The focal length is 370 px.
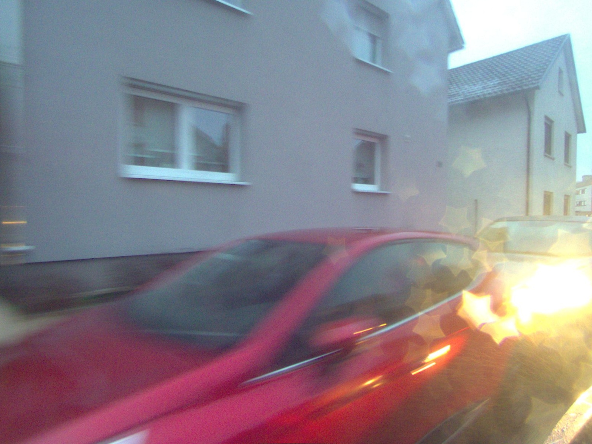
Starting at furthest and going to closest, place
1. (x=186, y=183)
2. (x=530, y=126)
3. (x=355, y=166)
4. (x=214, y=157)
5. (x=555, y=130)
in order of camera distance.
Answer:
(x=555, y=130)
(x=530, y=126)
(x=355, y=166)
(x=214, y=157)
(x=186, y=183)

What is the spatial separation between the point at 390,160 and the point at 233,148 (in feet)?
13.3

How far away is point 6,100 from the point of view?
408 centimetres

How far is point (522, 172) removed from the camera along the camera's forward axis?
43.1 ft

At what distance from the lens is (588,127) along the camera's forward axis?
18543mm

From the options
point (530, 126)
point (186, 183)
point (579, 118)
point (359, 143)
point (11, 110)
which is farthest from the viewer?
point (579, 118)

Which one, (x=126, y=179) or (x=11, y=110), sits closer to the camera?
(x=11, y=110)

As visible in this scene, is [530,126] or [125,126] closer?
[125,126]

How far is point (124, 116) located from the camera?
4.94 m

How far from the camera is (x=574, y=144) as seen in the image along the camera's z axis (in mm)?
17440

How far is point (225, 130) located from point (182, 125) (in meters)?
0.96

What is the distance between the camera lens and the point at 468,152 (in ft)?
48.0

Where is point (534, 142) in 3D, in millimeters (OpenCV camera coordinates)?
(8302, -2676, 12844)

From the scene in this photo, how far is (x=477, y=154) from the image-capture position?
14.4m

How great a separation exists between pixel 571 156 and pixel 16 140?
21200mm

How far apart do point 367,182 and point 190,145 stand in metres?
4.41

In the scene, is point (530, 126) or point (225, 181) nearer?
point (225, 181)

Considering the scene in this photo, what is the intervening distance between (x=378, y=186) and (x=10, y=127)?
6947mm

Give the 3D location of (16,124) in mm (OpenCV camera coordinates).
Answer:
(-3200, -1075, 4175)

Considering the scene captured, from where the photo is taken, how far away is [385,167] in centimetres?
870

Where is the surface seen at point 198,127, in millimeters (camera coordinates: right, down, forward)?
(-1631, -1499, 6069)

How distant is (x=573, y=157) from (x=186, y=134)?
19075 mm

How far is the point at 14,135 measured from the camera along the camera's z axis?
160 inches
